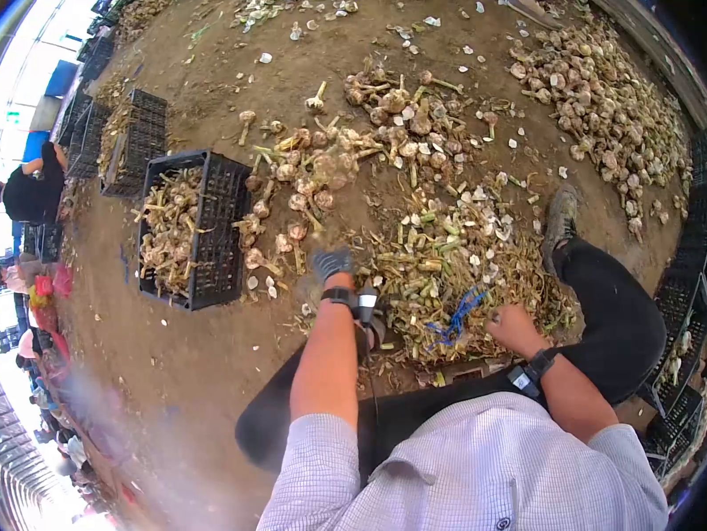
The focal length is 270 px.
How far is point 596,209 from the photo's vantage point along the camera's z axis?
539mm

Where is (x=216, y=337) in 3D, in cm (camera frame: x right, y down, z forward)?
(-49.0, 25.7, 86.0)

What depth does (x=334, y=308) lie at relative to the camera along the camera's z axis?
45.3cm

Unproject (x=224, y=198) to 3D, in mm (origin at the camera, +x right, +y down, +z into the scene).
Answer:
(-356, -191, 682)

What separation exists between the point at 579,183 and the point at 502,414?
2.211 feet

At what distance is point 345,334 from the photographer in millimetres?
429

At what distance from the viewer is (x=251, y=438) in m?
0.34

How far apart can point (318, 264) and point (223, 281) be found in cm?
36.4

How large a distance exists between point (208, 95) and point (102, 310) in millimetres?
1267

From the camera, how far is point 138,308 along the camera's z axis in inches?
36.76

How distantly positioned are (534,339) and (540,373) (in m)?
0.06

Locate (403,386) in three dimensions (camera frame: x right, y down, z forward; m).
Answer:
(0.148, 0.346, 0.721)

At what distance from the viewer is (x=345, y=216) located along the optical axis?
28.07 inches

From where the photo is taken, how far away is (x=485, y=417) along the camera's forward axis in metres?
0.29

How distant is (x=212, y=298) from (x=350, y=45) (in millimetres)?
915

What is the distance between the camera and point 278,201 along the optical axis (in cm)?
74.5

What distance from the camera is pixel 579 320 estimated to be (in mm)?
568

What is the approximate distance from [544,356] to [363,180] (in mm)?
583
